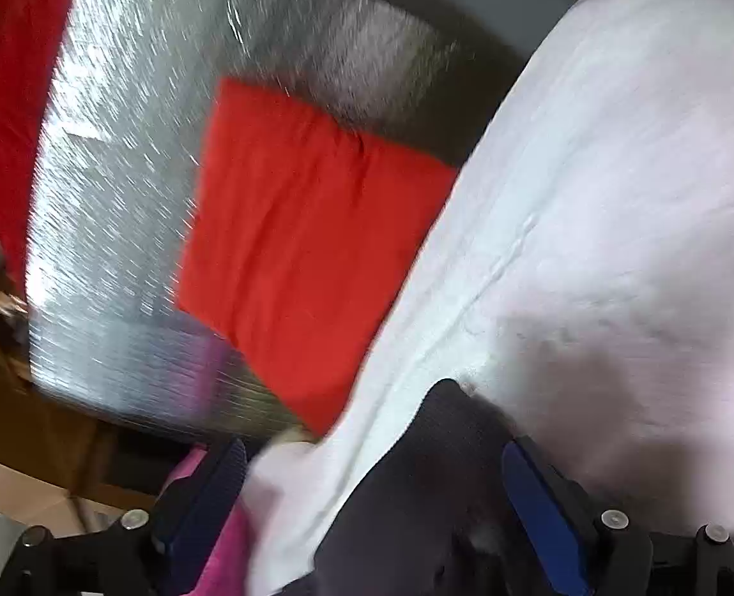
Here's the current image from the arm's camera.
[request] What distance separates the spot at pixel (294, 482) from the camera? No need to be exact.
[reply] 45 centimetres.
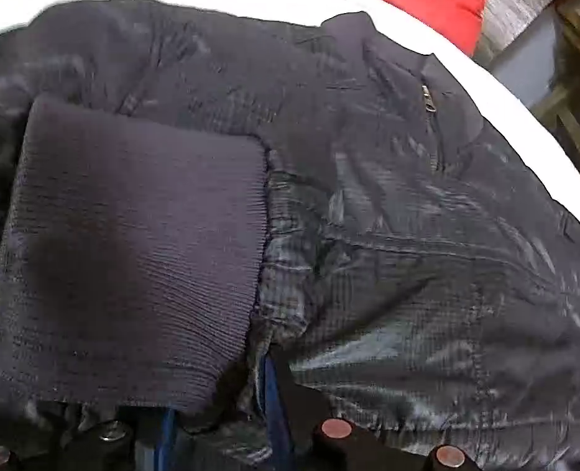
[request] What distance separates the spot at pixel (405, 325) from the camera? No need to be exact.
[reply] 16 centimetres.
